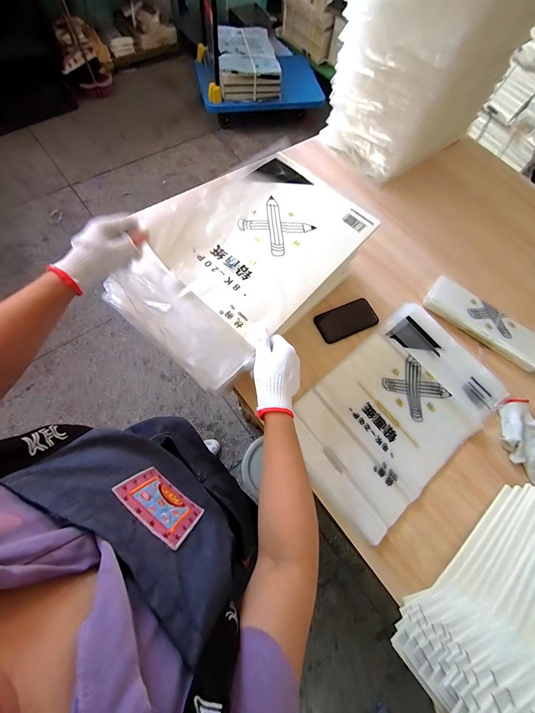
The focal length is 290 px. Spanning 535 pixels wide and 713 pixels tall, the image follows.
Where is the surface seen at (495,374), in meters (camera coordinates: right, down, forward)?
(0.519, 0.041, 0.641)

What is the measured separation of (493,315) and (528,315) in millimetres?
96

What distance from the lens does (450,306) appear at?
67.1cm

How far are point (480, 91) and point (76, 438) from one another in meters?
1.202

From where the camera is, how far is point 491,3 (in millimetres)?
464

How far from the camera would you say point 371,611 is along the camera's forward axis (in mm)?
1125

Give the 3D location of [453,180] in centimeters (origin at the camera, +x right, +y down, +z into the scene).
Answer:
(54.9, -51.8, 82.6)

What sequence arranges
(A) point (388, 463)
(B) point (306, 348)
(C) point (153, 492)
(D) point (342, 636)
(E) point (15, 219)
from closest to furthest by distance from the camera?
(C) point (153, 492) → (A) point (388, 463) → (B) point (306, 348) → (D) point (342, 636) → (E) point (15, 219)

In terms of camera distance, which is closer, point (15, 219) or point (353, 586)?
point (353, 586)

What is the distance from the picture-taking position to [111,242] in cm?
40.5

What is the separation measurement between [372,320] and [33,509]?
654 millimetres

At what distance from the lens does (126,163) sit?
180.9 centimetres

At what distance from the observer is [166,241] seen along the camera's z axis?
0.468 metres

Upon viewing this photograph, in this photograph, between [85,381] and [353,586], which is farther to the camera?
[85,381]

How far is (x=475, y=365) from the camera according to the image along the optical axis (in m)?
0.648

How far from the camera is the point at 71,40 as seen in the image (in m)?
1.690

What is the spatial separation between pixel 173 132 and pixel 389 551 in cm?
260.2

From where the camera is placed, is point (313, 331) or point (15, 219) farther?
point (15, 219)

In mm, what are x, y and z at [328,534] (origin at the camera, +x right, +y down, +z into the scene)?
(259, 746, 1211)

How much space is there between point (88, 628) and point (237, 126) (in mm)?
2527

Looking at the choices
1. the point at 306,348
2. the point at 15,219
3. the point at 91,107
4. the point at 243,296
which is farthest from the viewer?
the point at 91,107

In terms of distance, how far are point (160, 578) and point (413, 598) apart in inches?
19.66

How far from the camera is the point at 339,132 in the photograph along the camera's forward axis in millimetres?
848
